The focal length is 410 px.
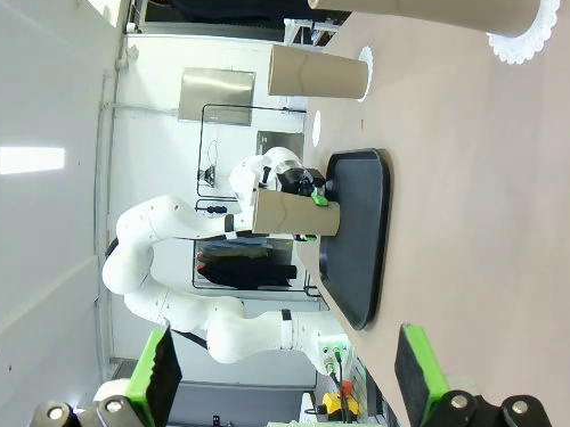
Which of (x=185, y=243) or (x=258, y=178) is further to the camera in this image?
(x=185, y=243)

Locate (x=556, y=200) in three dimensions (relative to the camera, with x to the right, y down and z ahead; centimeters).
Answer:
(17.3, -0.9, 22.5)

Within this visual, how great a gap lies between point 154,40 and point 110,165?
4.770ft

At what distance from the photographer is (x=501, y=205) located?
0.29m

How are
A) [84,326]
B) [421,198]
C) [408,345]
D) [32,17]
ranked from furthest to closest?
[84,326] > [32,17] > [421,198] > [408,345]

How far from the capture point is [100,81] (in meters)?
3.71

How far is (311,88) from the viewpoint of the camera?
0.65m

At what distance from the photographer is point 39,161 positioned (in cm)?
267.8

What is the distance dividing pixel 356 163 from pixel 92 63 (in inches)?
141.41

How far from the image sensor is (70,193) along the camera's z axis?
329.3 centimetres

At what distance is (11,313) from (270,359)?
291.9cm

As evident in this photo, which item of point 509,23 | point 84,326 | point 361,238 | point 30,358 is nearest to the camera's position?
point 509,23

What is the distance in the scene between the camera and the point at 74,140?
3287 millimetres

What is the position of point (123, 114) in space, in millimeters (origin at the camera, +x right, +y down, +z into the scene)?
(-1729, -1071, 4140)

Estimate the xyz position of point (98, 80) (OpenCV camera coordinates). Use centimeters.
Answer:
(-182.0, -131.3, 363.7)

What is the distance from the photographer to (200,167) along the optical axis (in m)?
4.24

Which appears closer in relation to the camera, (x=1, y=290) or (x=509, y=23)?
(x=509, y=23)

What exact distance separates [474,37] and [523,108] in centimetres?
10.2

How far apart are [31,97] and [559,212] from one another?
3.04 metres

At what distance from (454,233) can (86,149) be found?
151.98 inches

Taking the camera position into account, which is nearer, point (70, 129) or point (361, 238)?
point (361, 238)

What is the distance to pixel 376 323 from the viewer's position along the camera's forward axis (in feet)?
1.77

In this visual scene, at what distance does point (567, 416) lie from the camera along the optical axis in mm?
187
